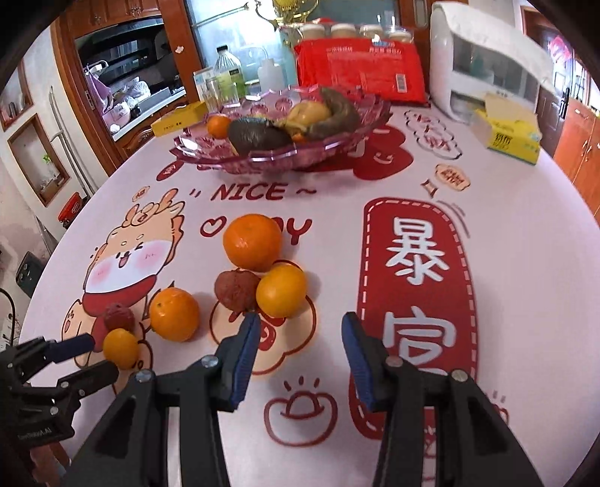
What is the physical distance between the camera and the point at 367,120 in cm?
24.4

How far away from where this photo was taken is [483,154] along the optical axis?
10.17 inches

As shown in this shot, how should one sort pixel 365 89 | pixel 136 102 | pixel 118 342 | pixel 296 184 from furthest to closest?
pixel 136 102 > pixel 365 89 > pixel 296 184 > pixel 118 342

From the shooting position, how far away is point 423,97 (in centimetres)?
36.3

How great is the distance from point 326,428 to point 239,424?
0.179 feet

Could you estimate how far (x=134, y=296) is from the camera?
0.186 metres

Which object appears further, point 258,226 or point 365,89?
point 365,89

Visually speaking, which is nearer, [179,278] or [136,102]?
[179,278]

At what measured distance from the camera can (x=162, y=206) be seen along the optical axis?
268 mm

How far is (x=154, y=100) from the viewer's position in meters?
1.101

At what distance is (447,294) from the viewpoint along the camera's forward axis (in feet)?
0.482

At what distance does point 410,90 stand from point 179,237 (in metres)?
0.518

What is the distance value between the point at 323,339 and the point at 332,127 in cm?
20.3

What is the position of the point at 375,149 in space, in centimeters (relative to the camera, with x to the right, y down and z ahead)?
(10.2, -14.8, 27.6)

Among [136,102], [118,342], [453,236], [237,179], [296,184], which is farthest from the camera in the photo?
[136,102]

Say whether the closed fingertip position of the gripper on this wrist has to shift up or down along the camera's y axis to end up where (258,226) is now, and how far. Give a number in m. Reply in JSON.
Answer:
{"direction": "up", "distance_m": 0.059}

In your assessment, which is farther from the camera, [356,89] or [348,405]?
[356,89]

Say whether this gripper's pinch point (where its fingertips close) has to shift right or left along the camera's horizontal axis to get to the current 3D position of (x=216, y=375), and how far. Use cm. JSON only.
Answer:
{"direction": "left", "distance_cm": 3.2}

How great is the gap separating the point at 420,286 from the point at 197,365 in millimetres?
154

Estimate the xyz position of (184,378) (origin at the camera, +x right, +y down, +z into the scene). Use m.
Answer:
(-0.041, 0.043, 0.066)

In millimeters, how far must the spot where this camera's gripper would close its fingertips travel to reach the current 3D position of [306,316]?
27

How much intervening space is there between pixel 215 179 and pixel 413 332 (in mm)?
288

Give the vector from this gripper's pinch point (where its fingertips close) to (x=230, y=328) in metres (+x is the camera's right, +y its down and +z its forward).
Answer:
(-0.052, 0.015, 0.027)

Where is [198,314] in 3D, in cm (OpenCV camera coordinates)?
(-7.5, 4.1, 15.3)

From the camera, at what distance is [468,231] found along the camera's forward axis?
0.178 metres

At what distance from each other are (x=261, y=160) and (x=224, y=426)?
0.194m

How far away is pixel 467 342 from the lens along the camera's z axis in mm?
123
